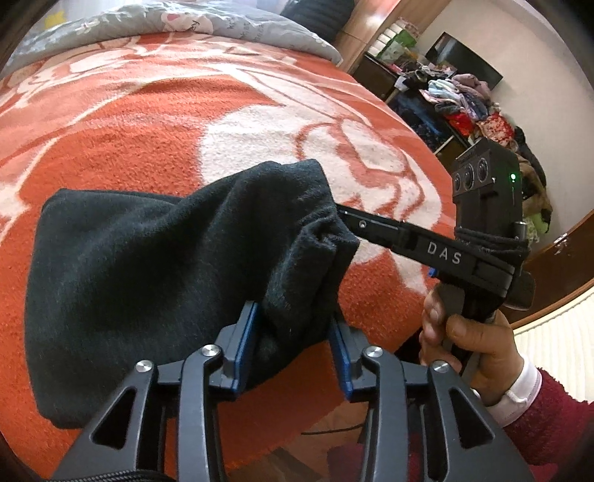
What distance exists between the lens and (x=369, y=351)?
0.250ft

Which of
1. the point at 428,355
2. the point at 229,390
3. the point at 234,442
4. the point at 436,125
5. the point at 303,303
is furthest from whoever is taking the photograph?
the point at 436,125

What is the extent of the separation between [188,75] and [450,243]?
21.21 inches

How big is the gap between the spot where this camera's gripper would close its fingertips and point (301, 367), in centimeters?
8.7

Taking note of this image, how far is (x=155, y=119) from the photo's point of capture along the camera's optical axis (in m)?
0.256

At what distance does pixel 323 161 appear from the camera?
344 millimetres

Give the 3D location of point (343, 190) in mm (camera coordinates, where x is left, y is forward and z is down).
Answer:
(-75, 321, -87)

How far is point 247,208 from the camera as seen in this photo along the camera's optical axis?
0.393 feet

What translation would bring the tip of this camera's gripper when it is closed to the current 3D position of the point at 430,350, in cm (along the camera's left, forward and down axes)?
(-11.6, 2.3, 5.0)

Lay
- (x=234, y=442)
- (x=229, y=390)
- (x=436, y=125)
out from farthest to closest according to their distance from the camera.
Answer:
(x=436, y=125), (x=234, y=442), (x=229, y=390)

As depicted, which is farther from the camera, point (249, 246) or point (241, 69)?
point (241, 69)

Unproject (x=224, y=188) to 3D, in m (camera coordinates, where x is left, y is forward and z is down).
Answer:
(0.040, 0.128, -0.036)

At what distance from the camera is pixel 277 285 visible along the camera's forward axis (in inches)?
4.34

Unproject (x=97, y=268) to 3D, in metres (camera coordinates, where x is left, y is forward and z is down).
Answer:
(0.107, 0.092, 0.010)

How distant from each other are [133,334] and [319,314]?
104 millimetres

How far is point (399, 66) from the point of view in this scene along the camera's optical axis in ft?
4.314

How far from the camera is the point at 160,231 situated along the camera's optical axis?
0.370 feet

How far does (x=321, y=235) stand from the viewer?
4.28 inches

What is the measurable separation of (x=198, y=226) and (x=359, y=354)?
0.105 meters

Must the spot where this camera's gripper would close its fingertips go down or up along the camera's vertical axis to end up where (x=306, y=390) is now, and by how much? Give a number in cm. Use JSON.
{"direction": "down", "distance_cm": 8.9}

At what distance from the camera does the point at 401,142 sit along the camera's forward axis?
55.7cm

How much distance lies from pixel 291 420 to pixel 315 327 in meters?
0.117

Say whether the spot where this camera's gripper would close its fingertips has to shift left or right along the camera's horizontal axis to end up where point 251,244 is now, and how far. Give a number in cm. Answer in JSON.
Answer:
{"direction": "left", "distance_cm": 2.1}

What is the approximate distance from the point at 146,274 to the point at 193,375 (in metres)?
0.073

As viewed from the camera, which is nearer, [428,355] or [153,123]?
[428,355]

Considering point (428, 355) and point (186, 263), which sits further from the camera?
point (428, 355)

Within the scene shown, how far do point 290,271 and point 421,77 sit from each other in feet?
6.534
